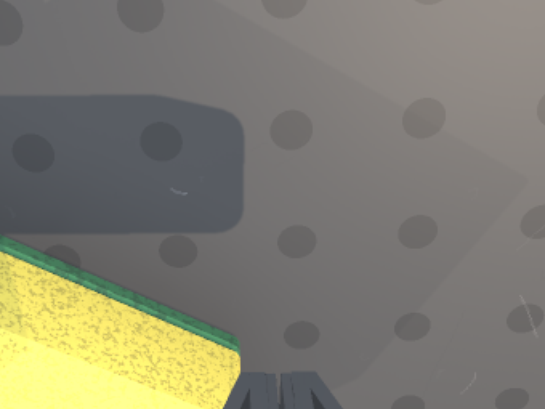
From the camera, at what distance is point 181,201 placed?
19.6 cm

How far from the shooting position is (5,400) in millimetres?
177

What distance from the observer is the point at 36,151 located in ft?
0.613

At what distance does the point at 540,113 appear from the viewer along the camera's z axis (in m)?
0.190

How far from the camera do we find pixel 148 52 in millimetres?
177
